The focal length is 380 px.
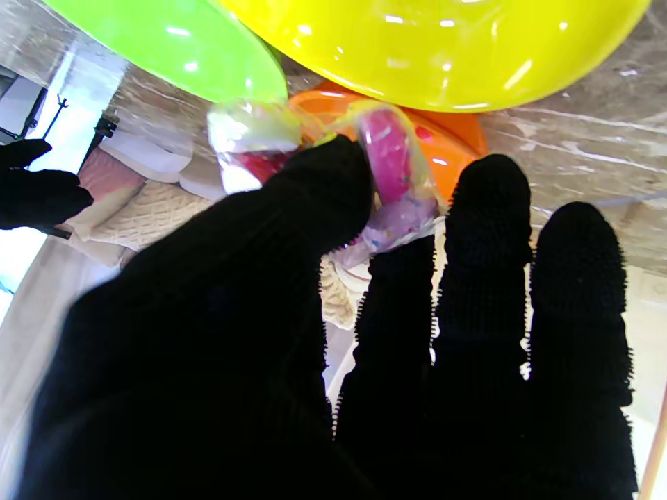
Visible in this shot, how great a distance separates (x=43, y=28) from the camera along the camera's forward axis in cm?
41.8

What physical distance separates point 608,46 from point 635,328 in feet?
1.340

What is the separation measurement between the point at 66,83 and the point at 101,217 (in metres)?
0.352

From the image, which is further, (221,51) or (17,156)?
(17,156)

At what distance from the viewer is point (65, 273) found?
33.72 inches

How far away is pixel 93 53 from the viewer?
43.0 cm

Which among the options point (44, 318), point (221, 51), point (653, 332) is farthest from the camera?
point (44, 318)

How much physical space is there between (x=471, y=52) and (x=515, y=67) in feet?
0.060

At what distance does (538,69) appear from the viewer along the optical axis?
0.119 meters

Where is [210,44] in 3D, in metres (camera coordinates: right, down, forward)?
(-0.071, -0.120, 0.227)

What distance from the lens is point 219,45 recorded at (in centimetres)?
22.5

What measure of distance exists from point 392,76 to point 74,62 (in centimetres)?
49.9

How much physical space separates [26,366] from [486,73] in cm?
101.9

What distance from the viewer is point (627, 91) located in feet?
0.573

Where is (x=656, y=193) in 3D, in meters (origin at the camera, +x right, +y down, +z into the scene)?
(0.228, -0.040, 0.252)

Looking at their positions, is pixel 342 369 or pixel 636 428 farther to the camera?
pixel 342 369

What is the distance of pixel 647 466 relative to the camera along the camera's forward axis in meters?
0.340

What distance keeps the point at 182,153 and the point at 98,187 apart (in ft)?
0.770

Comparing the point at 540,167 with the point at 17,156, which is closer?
the point at 540,167

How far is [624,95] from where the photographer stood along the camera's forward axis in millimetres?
177

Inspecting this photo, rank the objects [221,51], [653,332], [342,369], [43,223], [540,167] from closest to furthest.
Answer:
[221,51] → [540,167] → [43,223] → [653,332] → [342,369]

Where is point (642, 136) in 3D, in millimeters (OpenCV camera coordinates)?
(173, -64, 201)

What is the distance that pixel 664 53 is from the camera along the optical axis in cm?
14.6
